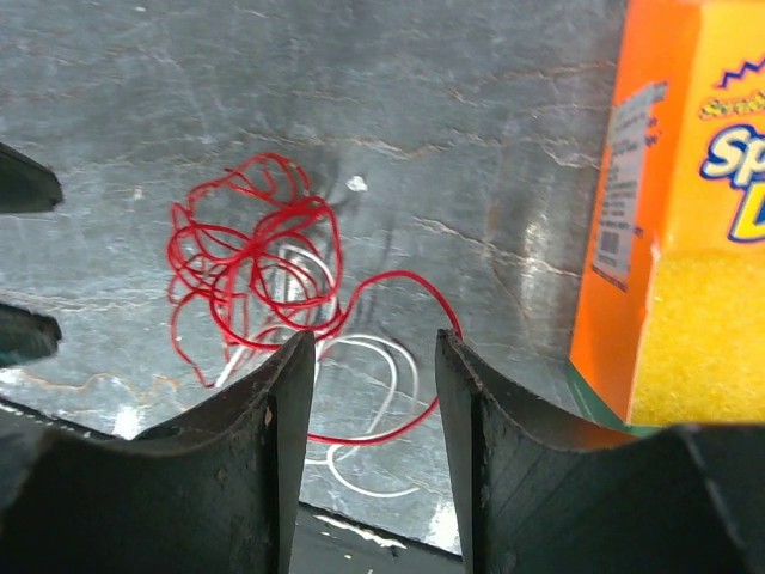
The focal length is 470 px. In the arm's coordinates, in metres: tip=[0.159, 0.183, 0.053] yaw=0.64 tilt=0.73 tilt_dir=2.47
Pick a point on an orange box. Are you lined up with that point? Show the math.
Orange box: at (671, 328)
Spot straight below the gripper: (396, 313)
Offset right in the image ≈ 0.076 m
Offset up in the image ≈ 0.015 m (as if seen from straight overhead; perspective puts the point's pixel below the landing spot)
Image right, in the arm's axes = (cos(yaw), sin(yaw)) = (cos(0.64), sin(0.64)) = (0.802, 0.597)
Image up, in the arm's axes = (-sin(yaw), cos(yaw)) = (-0.597, 0.802)
Move = offset right × image right + offset up × image up = 0.076 × (0.802, 0.597) + 0.015 × (-0.597, 0.802) = (0.052, 0.057) m
Target = tip + move = (0.159, 0.183) + (0.052, 0.057) = (0.211, 0.240) m
Distance to move = √(0.052² + 0.057²) = 0.077 m
Lined up (within 0.02 m)? 0.077 ≥ 0.02, so no
